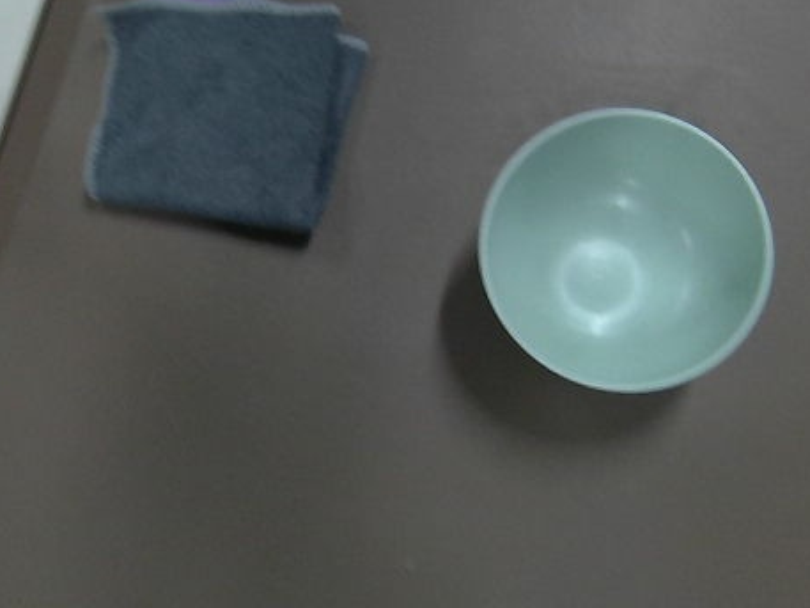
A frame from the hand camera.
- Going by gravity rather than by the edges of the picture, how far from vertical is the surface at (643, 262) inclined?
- 83°.
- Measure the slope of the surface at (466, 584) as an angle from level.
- 0°.
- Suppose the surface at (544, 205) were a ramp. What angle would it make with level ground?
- 49°.
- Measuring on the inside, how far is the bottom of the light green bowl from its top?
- 0.047 meters.
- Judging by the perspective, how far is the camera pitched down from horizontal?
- 79°.
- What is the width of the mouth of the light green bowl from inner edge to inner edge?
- 0.124 meters.
